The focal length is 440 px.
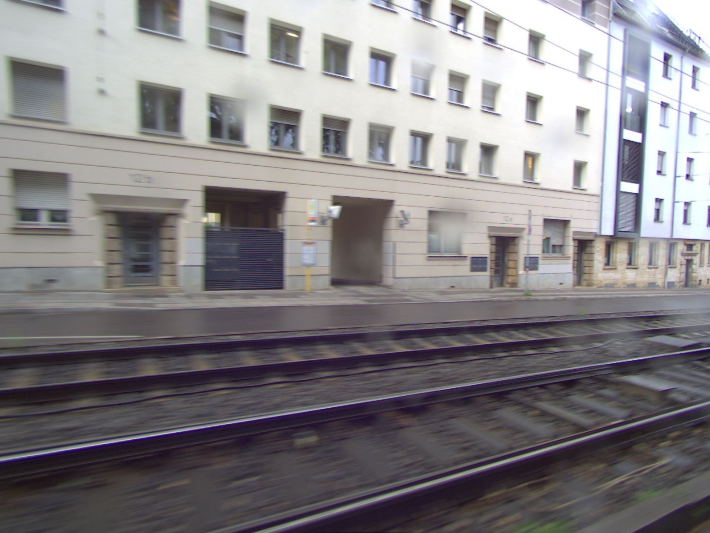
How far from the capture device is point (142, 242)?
48.6 ft

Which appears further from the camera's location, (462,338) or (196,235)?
(196,235)

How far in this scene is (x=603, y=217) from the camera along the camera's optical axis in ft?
85.6

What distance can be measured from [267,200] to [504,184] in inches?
464

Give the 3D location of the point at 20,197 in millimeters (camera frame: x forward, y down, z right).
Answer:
(12966, -1889, -9602)

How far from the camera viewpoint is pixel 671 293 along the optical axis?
70.9ft

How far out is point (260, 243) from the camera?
16.2 m

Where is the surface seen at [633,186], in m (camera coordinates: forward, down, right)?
(27.43, -4.95, 17.87)

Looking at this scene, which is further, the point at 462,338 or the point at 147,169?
the point at 147,169

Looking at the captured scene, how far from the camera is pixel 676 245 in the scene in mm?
31096

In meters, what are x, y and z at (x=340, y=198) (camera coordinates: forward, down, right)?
(19.94, -2.96, -0.64)

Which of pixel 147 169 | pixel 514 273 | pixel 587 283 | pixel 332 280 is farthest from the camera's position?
pixel 587 283

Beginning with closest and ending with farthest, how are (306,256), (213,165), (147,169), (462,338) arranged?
(462,338), (147,169), (213,165), (306,256)

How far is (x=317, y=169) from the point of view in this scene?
1692 centimetres

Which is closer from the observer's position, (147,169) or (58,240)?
(58,240)

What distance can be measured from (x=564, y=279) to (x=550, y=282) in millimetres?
1218

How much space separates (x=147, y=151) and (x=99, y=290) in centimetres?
436

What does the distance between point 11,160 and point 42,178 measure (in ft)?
2.79

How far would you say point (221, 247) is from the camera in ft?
50.9

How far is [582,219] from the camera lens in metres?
25.1

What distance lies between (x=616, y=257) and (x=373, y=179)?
18711 mm

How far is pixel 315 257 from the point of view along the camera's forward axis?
17.1 m

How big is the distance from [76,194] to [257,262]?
5.83 metres
